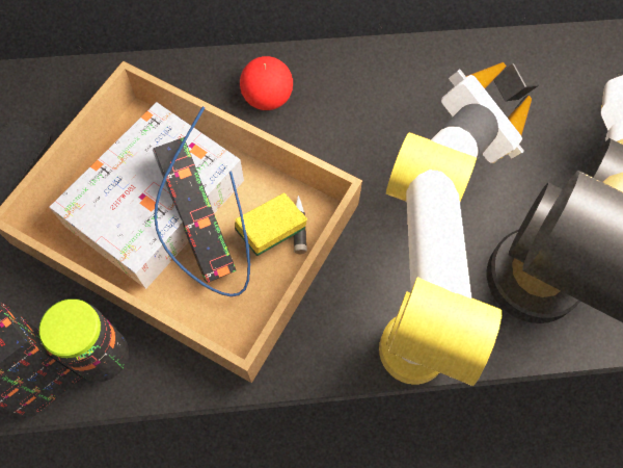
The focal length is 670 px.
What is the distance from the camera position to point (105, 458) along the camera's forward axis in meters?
1.573

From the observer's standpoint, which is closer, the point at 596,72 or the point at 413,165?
the point at 413,165

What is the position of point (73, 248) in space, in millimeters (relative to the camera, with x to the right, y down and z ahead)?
(-337, 20, 947)

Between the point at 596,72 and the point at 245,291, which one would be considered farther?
the point at 596,72

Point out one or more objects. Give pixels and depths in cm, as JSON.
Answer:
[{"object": "cube", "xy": [515, 81], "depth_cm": 88.8}, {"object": "jar", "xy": [83, 340], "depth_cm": 75.2}, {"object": "sponge", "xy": [271, 224], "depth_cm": 91.3}, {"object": "box", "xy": [131, 195], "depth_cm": 90.9}]

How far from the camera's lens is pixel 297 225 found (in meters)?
0.919

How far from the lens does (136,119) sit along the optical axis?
103.3 centimetres

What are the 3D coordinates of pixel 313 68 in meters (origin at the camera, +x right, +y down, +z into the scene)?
(0.003, -0.269, 1.079)

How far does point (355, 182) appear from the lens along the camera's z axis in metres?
0.912

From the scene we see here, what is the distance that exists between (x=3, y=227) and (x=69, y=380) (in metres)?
0.218

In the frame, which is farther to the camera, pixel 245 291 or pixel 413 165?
pixel 245 291

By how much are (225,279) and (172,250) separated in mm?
83

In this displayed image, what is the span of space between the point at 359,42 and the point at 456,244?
0.594m

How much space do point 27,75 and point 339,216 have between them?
568 millimetres

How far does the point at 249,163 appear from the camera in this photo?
1.004m

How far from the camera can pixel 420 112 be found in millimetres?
1047

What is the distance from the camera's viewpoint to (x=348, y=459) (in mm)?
1576

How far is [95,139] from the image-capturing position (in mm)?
1001
